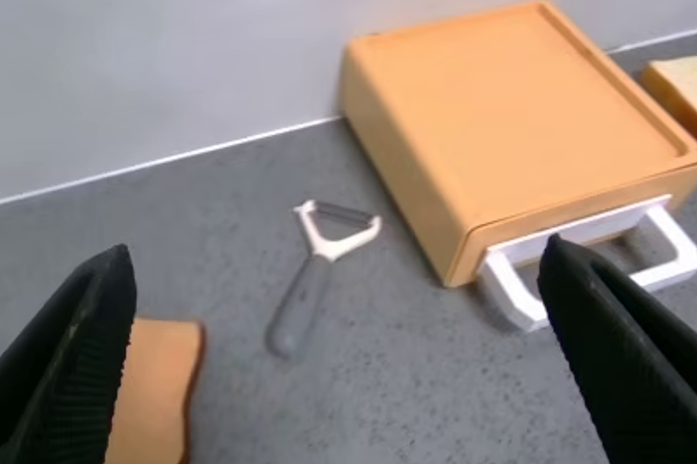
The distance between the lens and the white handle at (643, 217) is 411 millimetres.
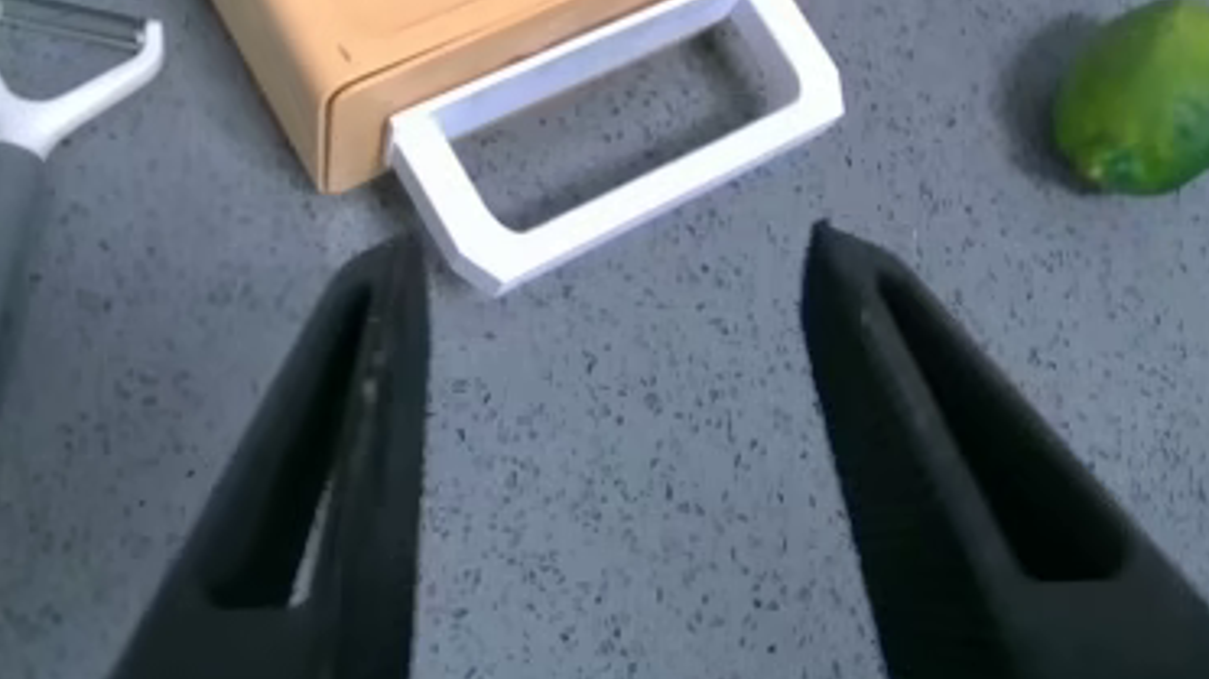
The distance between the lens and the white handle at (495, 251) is 305 millimetres.
